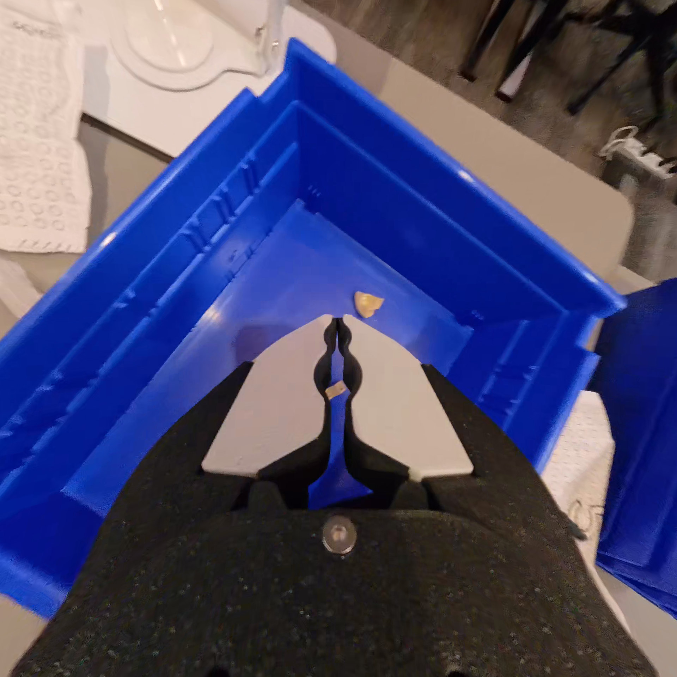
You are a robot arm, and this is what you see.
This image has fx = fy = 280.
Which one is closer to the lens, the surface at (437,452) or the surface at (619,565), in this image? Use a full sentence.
When the surface at (437,452) and the surface at (619,565) are compared by distance to the camera, the closer is the surface at (437,452).

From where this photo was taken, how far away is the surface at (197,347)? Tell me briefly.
The depth of the surface at (197,347) is 21 cm.

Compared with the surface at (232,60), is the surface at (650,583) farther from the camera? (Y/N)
N.

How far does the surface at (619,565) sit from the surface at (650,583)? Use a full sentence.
Measured point to point, the surface at (650,583) and the surface at (619,565) are 2 cm apart.

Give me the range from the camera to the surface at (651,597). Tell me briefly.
The surface at (651,597) is at a depth of 18 cm.

